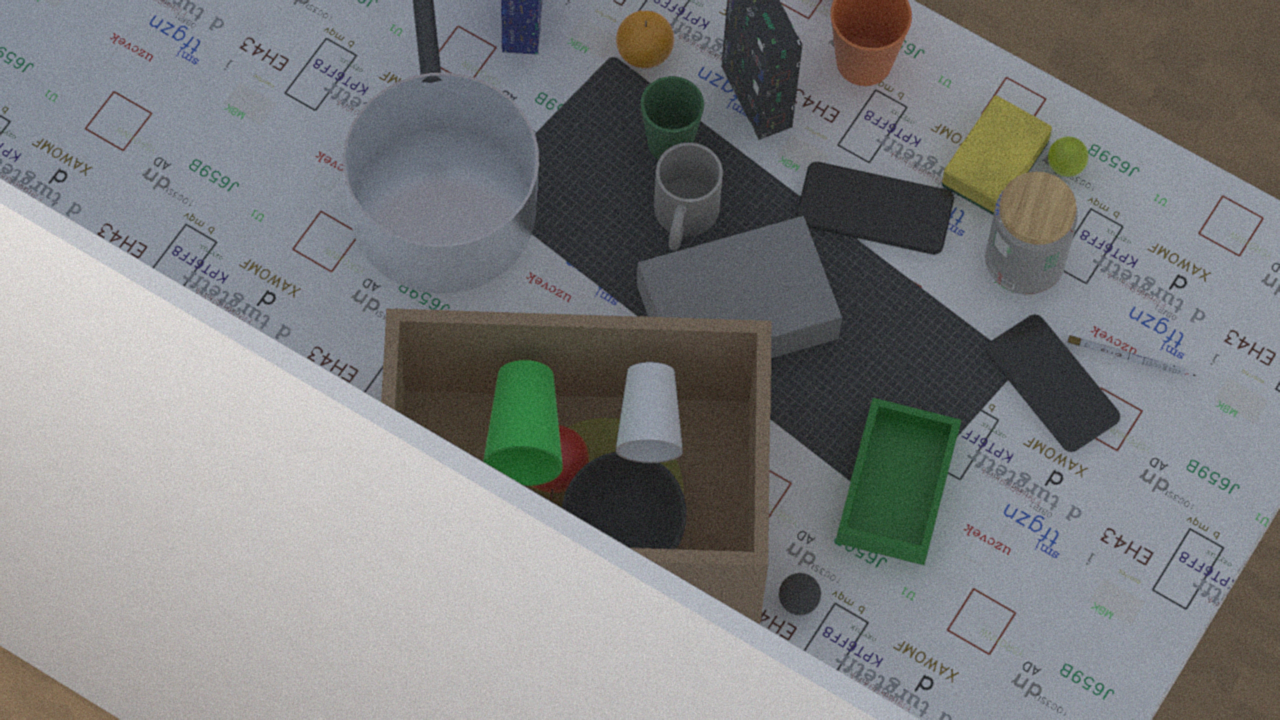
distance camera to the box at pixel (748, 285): 4.18 meters.
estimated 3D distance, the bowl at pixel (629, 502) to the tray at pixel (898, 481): 0.28 meters.
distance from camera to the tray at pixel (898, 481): 4.15 meters.
